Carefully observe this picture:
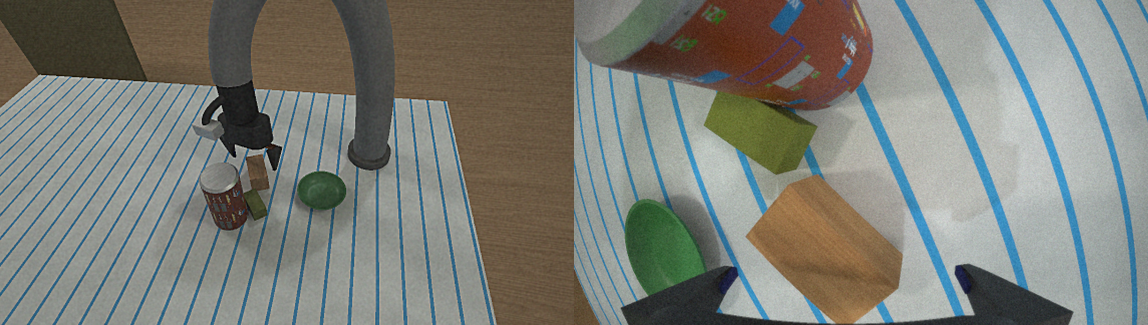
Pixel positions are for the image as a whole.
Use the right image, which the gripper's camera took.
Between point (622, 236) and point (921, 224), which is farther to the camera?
point (622, 236)

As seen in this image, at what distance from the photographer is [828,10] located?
7.2 cm

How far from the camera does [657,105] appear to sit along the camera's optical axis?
0.583 feet

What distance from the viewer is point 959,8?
0.441 feet

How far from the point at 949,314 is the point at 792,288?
0.097m

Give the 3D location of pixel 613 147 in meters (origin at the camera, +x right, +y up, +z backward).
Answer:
(-0.225, 0.011, -0.194)

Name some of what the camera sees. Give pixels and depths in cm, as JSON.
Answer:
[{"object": "bowl", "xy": [661, 247], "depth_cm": 18.3}, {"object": "block", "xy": [828, 250], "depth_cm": 11.6}, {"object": "can", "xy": [725, 17], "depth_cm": 4.4}]

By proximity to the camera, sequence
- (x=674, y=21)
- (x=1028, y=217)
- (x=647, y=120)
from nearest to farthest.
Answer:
(x=674, y=21) < (x=1028, y=217) < (x=647, y=120)

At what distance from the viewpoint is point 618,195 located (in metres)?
0.196

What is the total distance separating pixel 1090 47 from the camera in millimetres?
120

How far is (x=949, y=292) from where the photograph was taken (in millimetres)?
148

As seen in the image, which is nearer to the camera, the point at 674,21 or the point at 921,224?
the point at 674,21

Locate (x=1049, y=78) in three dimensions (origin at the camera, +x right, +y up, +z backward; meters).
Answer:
(0.102, 0.044, -0.128)

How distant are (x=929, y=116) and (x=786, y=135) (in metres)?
0.072

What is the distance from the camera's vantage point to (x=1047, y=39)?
0.413 ft

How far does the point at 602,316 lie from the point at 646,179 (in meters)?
0.261

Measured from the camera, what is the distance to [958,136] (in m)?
0.141

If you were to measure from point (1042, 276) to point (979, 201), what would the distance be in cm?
6.5
